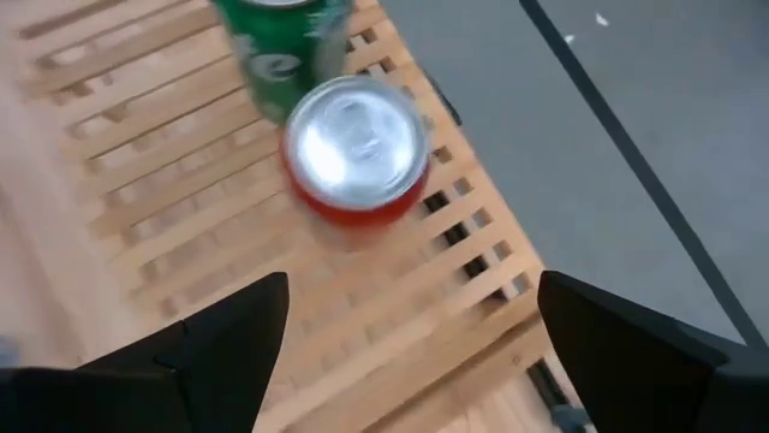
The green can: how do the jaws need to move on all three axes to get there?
left: 5.2 centimeters / up: 7.2 centimeters / forward: 9.3 centimeters
